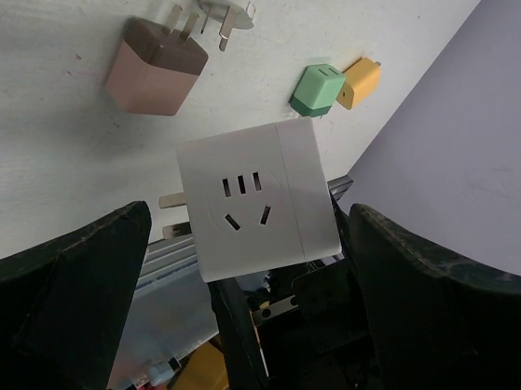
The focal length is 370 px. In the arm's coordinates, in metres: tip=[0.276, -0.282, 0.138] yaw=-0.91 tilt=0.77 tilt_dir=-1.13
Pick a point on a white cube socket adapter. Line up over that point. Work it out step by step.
White cube socket adapter: pixel (256, 190)
Going straight down, the gripper lands at: (248, 211)
Gap right in the picture ≈ 0.008 m
Gap up in the picture ≈ 0.004 m
Picture right, in the arm's axes = (cos(yaw), sin(yaw)) = (cos(-0.91), sin(-0.91)) = (0.614, -0.790)
Picture up, in the arm's axes = (-sin(yaw), cos(yaw)) = (0.790, 0.614)
Move = gap right × picture right + gap up × picture up = 0.008 × (0.614, -0.790) + 0.004 × (0.790, 0.614) = (0.008, -0.004) m
Goal = tip + move = (0.276, -0.282) + (0.008, -0.004) = (0.284, -0.286) m
Length of the move = √(0.008² + (-0.004)²) = 0.009 m
Lined up before moving (within 0.02 m)? 0.009 < 0.02, so yes
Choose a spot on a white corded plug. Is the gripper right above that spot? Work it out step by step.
White corded plug: pixel (226, 3)
Going straight down, the gripper lands at: (248, 211)
Gap right in the picture ≈ 0.068 m, ignoring height (the point only appears left of the landing spot because of the viewpoint)
Gap up in the picture ≈ 0.016 m
Picture right, in the arm's axes = (cos(yaw), sin(yaw)) = (cos(-0.91), sin(-0.91)) = (0.614, -0.790)
Picture up, in the arm's axes = (-sin(yaw), cos(yaw)) = (0.790, 0.614)
Move = gap right × picture right + gap up × picture up = 0.068 × (0.614, -0.790) + 0.016 × (0.790, 0.614) = (0.054, -0.044) m
Goal = tip + move = (0.276, -0.282) + (0.054, -0.044) = (0.330, -0.326) m
Length of the move = √(0.054² + (-0.044)²) = 0.070 m
Lined up (within 0.02 m)? 0.070 ≥ 0.02, so no
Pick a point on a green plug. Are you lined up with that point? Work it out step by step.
Green plug: pixel (317, 91)
Going straight down, the gripper lands at: (248, 211)
Gap right in the picture ≈ 0.160 m
Gap up in the picture ≈ -0.118 m, ignoring height (the point only appears above the landing spot because of the viewpoint)
Picture right, in the arm's axes = (cos(yaw), sin(yaw)) = (cos(-0.91), sin(-0.91)) = (0.614, -0.790)
Picture up, in the arm's axes = (-sin(yaw), cos(yaw)) = (0.790, 0.614)
Move = gap right × picture right + gap up × picture up = 0.160 × (0.614, -0.790) + (-0.118) × (0.790, 0.614) = (0.005, -0.199) m
Goal = tip + move = (0.276, -0.282) + (0.005, -0.199) = (0.281, -0.481) m
Length of the move = √(0.005² + (-0.199)²) = 0.199 m
Lined up (within 0.02 m)? 0.199 ≥ 0.02, so no
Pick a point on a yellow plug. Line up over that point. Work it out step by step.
Yellow plug: pixel (363, 77)
Going straight down, the gripper lands at: (248, 211)
Gap right in the picture ≈ 0.236 m
Gap up in the picture ≈ -0.151 m, ignoring height (the point only appears above the landing spot because of the viewpoint)
Picture right, in the arm's axes = (cos(yaw), sin(yaw)) = (cos(-0.91), sin(-0.91)) = (0.614, -0.790)
Picture up, in the arm's axes = (-sin(yaw), cos(yaw)) = (0.790, 0.614)
Move = gap right × picture right + gap up × picture up = 0.236 × (0.614, -0.790) + (-0.151) × (0.790, 0.614) = (0.026, -0.279) m
Goal = tip + move = (0.276, -0.282) + (0.026, -0.279) = (0.302, -0.561) m
Length of the move = √(0.026² + (-0.279)²) = 0.280 m
Lined up before moving (within 0.02 m)? 0.280 ≥ 0.02, so no
